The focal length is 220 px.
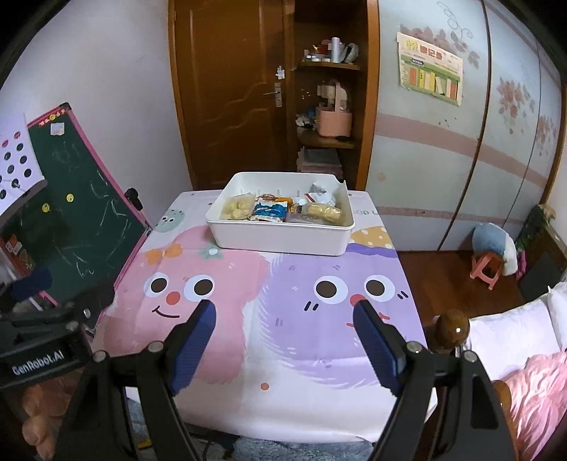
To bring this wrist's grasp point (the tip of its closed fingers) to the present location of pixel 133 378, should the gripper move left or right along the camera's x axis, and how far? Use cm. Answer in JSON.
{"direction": "left", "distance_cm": 6.3}

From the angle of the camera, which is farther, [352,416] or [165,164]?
[165,164]

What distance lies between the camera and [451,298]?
3.573ft

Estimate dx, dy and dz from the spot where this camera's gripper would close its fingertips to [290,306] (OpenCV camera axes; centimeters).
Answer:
(1.0, 7.5, 25.2)

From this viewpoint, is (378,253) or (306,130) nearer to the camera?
(378,253)

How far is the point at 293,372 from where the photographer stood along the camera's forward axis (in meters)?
0.291

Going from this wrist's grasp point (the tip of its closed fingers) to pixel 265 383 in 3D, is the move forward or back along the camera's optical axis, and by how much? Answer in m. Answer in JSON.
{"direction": "forward", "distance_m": 0.148}

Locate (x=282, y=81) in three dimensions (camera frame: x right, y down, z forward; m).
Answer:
(-0.010, -1.144, 1.206)

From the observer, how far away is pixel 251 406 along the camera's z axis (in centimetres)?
24.8

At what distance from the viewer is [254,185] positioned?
63.0cm

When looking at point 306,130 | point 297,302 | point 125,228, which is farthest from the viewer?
point 306,130

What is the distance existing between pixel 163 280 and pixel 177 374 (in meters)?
0.428

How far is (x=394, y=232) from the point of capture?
50.65 inches

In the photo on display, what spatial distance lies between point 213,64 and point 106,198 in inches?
49.00

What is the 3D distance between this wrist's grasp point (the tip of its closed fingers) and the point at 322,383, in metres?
0.231

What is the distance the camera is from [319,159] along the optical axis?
4.431ft

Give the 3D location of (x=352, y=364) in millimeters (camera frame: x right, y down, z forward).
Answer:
(108, 189, 292)

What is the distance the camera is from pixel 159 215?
1.308 metres

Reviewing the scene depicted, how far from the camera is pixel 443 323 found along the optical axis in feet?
1.436

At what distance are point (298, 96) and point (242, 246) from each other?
132.7 cm

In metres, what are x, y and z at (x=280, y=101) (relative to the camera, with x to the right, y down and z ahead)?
(-0.023, -1.026, 1.314)

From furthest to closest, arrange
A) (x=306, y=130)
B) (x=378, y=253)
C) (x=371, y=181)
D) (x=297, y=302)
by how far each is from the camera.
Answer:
(x=306, y=130)
(x=371, y=181)
(x=378, y=253)
(x=297, y=302)

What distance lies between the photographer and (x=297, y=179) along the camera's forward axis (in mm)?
602

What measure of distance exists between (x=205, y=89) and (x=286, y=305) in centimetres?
163.5

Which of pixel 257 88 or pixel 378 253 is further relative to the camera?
pixel 257 88

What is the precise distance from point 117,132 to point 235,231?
100.7cm

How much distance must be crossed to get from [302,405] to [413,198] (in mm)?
1238
